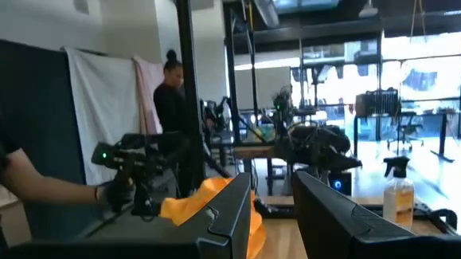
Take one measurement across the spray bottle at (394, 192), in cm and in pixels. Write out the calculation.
Physical size: about 8.0 cm
Opposite edges: (384, 192), (413, 192)
Size in the image = 413 - 384 = 29 px
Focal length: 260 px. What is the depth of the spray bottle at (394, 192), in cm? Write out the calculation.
Distance from the camera = focal length * physical size / size in the image = 260 * 8.0 / 29 = 71.7 cm
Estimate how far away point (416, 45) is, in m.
4.437
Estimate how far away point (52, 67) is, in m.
2.272
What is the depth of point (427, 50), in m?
4.424
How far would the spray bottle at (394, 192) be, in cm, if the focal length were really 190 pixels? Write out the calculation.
Distance from the camera = focal length * physical size / size in the image = 190 * 8.0 / 29 = 52.4 cm
